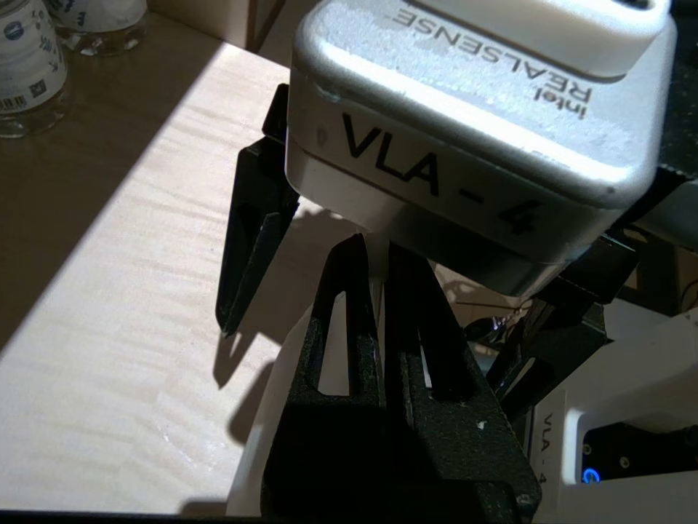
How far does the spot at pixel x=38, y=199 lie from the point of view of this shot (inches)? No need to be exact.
10 inches
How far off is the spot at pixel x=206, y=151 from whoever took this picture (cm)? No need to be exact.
30 centimeters
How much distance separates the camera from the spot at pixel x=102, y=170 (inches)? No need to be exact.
11 inches
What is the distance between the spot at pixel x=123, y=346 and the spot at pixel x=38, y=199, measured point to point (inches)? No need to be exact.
4 inches
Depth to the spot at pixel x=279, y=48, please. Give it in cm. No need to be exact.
38 centimeters
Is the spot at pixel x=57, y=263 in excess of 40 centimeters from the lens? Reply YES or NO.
NO
